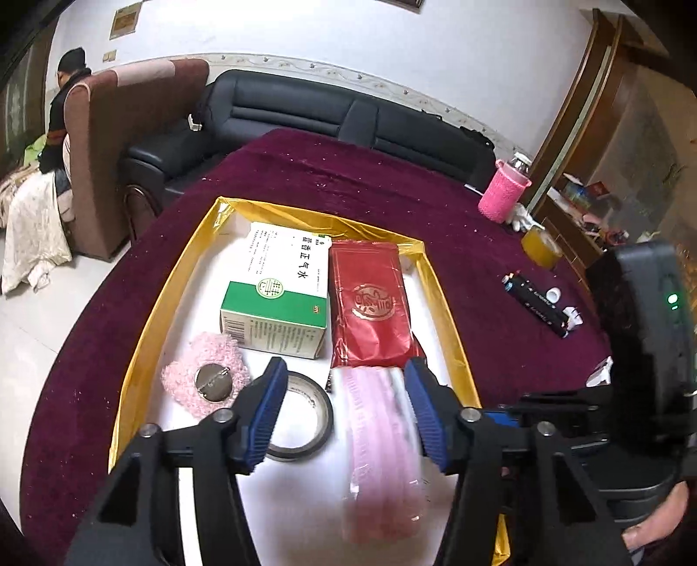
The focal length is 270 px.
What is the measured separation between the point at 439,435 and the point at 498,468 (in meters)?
0.024

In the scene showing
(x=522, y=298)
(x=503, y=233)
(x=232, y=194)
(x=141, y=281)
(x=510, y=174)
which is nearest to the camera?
(x=141, y=281)

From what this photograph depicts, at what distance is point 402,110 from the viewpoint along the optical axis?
4.096 feet

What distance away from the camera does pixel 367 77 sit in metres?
1.222

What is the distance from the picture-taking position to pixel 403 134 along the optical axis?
1282 mm

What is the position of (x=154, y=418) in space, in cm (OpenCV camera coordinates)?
(-12.3, 8.0, 12.4)

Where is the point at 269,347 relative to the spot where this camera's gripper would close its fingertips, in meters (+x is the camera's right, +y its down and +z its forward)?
(-0.055, 0.004, 0.052)

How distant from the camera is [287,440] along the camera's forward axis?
0.148 metres

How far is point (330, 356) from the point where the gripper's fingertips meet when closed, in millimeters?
73

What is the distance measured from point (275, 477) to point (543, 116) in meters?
2.325

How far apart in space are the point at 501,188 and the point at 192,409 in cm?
66.7

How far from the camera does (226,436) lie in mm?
67

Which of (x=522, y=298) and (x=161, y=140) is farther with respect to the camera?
(x=161, y=140)

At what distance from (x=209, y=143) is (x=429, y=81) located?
52.67 inches

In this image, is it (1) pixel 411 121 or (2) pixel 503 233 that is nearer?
(2) pixel 503 233

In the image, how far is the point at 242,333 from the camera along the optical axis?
6.66 inches

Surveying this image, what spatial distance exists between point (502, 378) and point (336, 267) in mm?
211

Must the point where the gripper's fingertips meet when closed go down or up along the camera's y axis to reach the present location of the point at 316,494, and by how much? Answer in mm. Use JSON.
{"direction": "down", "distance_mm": 89}

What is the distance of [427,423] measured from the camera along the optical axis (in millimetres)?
85

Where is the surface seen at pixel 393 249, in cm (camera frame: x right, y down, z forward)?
(4.8, -4.5, 27.1)

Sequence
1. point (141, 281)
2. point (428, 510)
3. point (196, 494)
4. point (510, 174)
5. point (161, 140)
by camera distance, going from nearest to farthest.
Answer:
1. point (196, 494)
2. point (428, 510)
3. point (141, 281)
4. point (510, 174)
5. point (161, 140)

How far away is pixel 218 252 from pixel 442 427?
0.235m

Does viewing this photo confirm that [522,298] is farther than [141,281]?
Yes

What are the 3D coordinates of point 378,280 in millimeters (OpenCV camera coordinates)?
(27, -11, 235)

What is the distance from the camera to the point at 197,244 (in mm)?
196

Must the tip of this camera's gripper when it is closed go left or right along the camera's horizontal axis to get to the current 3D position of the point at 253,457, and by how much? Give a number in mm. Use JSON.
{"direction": "left", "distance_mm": 28}

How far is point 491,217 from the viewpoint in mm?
563
